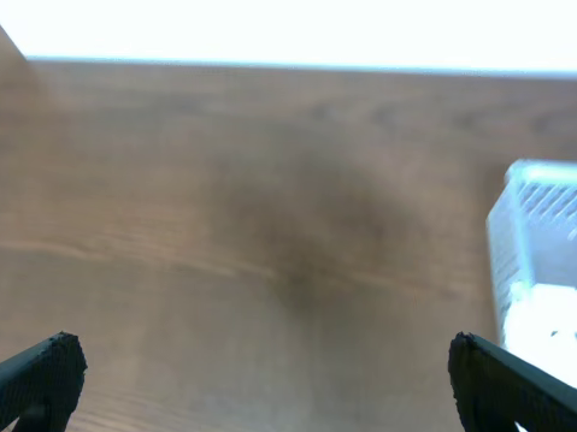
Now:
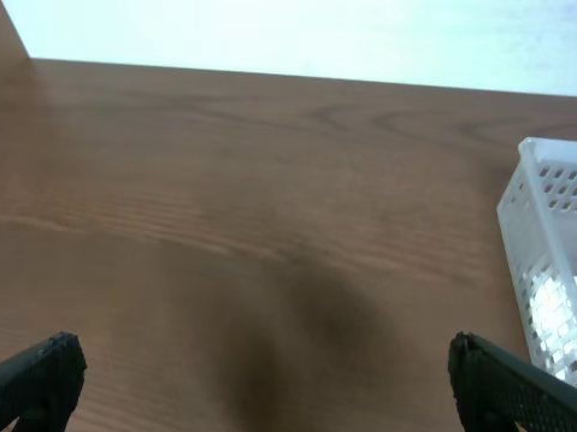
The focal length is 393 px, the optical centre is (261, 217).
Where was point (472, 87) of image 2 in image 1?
[476, 68]
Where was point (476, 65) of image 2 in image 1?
[480, 48]
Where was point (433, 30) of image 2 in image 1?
[434, 16]
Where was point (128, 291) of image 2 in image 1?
[149, 315]
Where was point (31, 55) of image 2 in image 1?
[27, 57]
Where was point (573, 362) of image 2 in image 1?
hidden
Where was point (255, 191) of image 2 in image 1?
[257, 206]
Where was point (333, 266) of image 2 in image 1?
[330, 283]
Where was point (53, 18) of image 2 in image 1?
[40, 17]
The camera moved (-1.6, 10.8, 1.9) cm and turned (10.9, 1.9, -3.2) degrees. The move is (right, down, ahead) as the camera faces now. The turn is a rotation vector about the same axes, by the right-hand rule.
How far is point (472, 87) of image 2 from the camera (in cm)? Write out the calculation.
Same point in image 1: (476, 68)
Lens distortion: small
With the camera's turn undone = (476, 68) rotated by (-10.9, -1.9, 3.2) degrees = (455, 161)
Parallax in y = 161 - 87 = 74 px
Pixels from centre = 161 - 217 = -56 px
Depth = (focal length * move down - pixels from centre * move ahead) / parallax = (393 * 10.8 - (-56) * 1.9) / 74 = (4244.4 - (-106.4)) / 74 = 4350.8 / 74 = 58.8 cm
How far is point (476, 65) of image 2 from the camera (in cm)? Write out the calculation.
Same point in image 1: (480, 48)
Lens distortion: small
With the camera's turn undone = (480, 48) rotated by (-10.9, -1.9, 3.2) degrees = (458, 144)
Parallax in y = 144 - 65 = 79 px
Pixels from centre = 144 - 217 = -73 px
Depth = (focal length * move down - pixels from centre * move ahead) / parallax = (393 * 10.8 - (-73) * 1.9) / 79 = (4244.4 - (-138.7)) / 79 = 4383.1 / 79 = 55.5 cm
